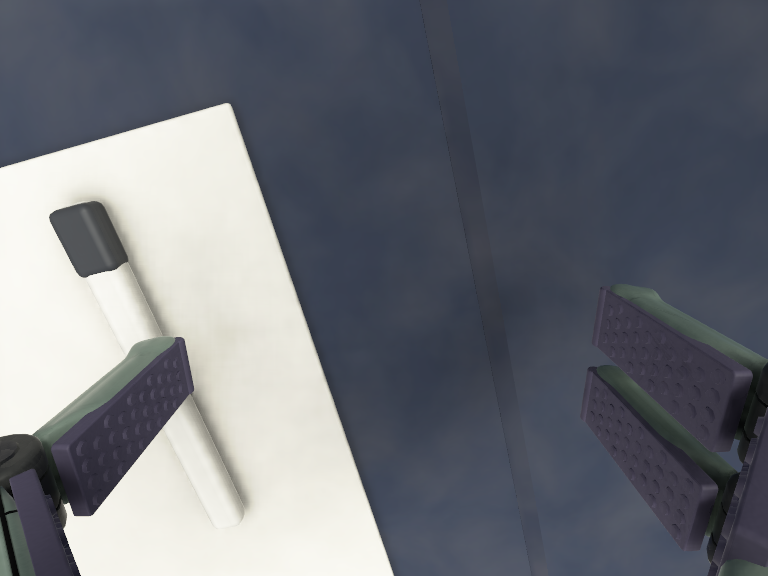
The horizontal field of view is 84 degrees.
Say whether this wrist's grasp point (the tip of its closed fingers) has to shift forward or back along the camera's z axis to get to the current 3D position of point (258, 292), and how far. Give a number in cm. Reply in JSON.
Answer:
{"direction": "forward", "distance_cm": 2.9}

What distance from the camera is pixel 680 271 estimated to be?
0.16m

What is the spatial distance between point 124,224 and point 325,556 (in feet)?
0.56

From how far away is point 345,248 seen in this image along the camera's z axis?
0.510ft

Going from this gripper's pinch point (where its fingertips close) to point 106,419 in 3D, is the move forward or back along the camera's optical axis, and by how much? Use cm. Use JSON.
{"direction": "back", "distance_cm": 3.7}

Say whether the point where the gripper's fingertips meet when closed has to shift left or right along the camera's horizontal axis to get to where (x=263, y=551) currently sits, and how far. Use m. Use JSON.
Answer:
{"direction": "left", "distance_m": 0.059}

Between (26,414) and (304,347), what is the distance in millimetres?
121

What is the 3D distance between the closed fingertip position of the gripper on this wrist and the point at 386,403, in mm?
56

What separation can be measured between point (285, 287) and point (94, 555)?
0.17 m

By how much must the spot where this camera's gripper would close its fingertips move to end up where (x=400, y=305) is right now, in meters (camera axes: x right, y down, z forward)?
(0.005, -0.015, 0.034)

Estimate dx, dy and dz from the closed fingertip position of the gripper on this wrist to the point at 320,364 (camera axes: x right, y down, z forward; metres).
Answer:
(-0.027, 0.009, 0.041)

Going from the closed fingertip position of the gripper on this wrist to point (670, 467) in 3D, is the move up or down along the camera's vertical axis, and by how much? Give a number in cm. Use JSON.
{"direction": "down", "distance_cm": 1.8}

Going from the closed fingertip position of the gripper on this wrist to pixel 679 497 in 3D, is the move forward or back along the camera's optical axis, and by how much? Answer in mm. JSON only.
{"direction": "back", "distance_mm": 39}

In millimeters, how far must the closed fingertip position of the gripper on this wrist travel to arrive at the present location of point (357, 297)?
39

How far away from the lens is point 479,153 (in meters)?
0.14

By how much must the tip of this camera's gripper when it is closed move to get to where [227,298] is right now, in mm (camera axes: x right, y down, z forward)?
(-60, -17, 30)

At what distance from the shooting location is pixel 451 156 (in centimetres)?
14.4

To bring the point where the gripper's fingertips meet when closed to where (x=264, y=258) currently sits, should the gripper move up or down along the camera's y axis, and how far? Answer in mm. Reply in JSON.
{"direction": "up", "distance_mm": 32}

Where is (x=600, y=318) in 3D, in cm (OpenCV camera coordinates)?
(6.2, 0.9, 12.1)

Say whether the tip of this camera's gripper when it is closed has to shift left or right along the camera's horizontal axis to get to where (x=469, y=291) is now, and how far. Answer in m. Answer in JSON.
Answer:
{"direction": "right", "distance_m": 0.031}
